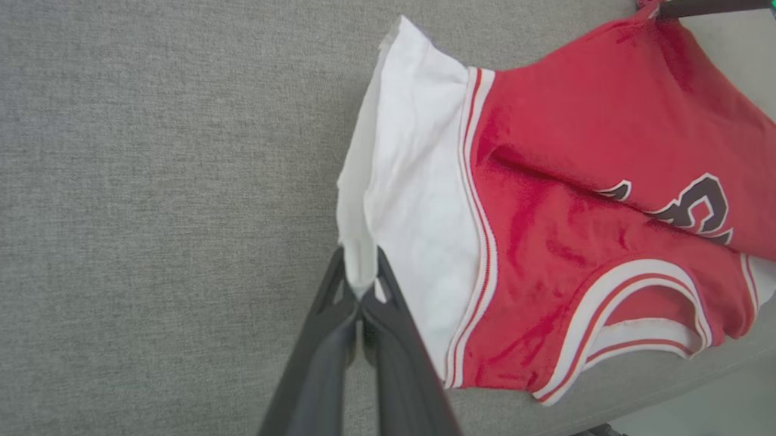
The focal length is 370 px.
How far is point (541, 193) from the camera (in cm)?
21.1
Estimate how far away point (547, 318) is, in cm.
20.8
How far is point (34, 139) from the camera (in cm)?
14.4
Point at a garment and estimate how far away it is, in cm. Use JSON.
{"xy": [572, 189], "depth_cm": 21.7}
